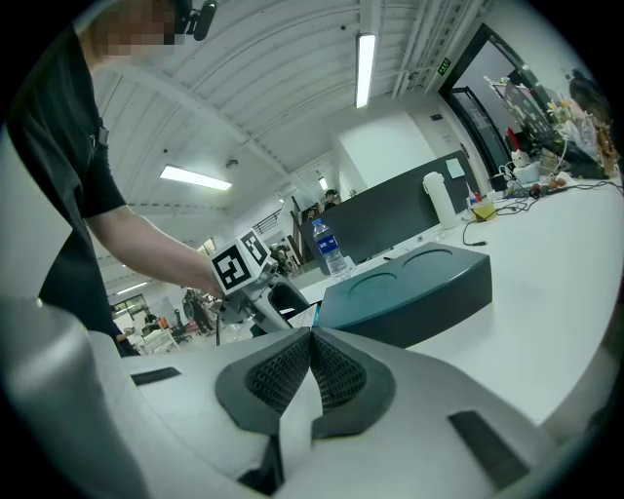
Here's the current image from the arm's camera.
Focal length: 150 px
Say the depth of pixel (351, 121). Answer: around 2.1 m
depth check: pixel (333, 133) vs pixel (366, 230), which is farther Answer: pixel (333, 133)
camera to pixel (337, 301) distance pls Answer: around 0.2 m
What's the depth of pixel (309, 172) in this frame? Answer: around 4.0 m
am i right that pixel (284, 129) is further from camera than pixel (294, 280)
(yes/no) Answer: no
